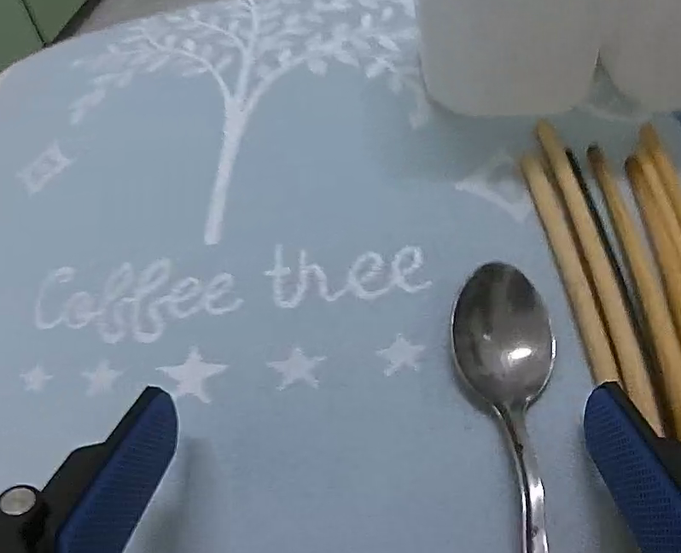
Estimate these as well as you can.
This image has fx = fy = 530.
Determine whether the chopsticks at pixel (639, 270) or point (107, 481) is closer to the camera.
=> Point (107, 481)
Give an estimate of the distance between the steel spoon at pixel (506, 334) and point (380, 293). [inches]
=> 1.5 in
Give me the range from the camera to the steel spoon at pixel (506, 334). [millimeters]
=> 124 mm
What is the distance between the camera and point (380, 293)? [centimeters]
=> 14.6 cm
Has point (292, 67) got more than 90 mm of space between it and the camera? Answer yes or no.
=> Yes
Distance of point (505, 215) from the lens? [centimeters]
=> 15.5 cm
